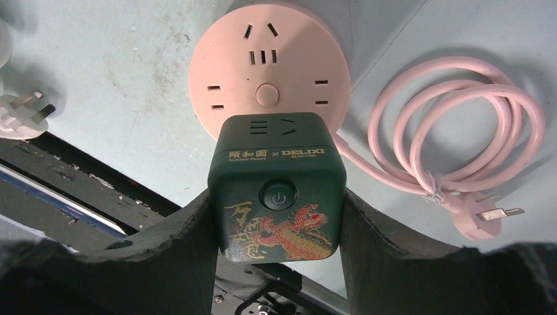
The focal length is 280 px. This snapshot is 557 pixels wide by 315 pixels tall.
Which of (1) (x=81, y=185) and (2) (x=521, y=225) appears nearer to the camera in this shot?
(2) (x=521, y=225)

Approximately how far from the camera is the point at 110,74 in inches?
8.15

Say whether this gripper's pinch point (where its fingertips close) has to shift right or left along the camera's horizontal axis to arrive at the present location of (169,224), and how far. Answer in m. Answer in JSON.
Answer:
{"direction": "left", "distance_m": 0.037}

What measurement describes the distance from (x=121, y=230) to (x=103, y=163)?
0.08 metres

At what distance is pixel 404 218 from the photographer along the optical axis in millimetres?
249

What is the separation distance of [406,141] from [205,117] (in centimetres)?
14.6

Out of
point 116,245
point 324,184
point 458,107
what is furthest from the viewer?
point 458,107

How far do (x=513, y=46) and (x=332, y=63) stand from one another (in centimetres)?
11.4

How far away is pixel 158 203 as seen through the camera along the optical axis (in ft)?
0.90

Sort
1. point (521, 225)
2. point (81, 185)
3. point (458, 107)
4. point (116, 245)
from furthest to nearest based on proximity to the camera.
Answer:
point (81, 185)
point (521, 225)
point (458, 107)
point (116, 245)

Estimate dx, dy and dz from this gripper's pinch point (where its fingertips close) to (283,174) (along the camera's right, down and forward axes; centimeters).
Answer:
(0.2, -1.1, -4.1)

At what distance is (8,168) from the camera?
26.9 centimetres

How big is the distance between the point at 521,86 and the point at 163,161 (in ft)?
0.88

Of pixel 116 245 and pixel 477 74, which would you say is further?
pixel 477 74

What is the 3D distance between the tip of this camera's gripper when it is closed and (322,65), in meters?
0.07

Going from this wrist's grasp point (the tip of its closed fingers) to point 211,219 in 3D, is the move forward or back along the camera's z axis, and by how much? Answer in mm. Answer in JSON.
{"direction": "back", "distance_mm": 28}

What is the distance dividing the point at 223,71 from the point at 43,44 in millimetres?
144

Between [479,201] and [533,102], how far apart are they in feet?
0.25

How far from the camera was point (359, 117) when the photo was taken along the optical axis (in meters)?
0.20

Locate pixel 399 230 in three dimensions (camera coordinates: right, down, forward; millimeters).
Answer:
(36, 22, 86)

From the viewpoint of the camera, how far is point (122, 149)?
24.3 cm

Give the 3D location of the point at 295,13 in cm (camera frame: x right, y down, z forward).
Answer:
(0.8, -7.6, 14.7)

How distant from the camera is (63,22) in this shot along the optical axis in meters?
0.19

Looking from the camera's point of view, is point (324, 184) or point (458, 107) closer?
point (324, 184)

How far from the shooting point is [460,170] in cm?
21.1

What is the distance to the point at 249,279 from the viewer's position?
31.6 cm

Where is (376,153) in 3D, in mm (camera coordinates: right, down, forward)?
(71, -3, 209)
